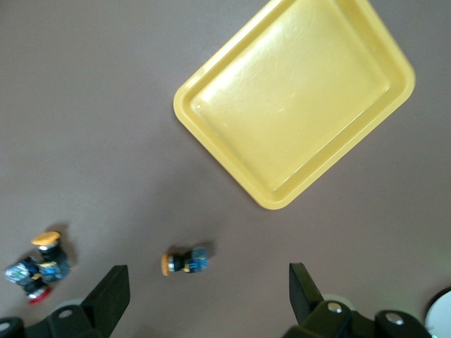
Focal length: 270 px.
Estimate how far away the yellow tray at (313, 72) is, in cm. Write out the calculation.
Physical span: about 33.3 cm
Edges: (216, 158), (377, 15)
Apparent span = sqrt((377 - 216)^2 + (158 - 15)^2) = 215 px
Distance = focal length * physical span / apparent span = 270 * 33.3 / 215 = 41.8 cm
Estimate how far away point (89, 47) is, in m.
0.414
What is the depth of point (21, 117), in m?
0.429
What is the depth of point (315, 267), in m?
0.537
